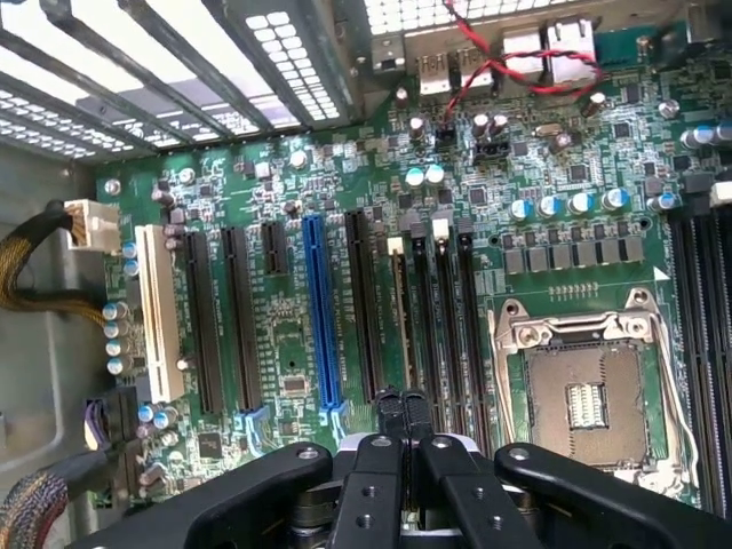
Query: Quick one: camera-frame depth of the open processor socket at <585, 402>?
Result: It's about 20.2 cm away.
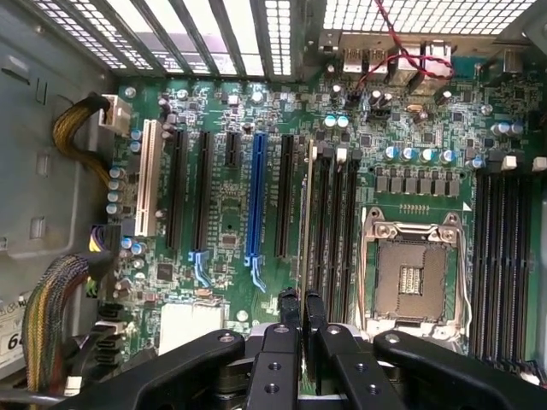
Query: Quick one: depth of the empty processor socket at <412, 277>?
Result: It's about 24.3 cm away.
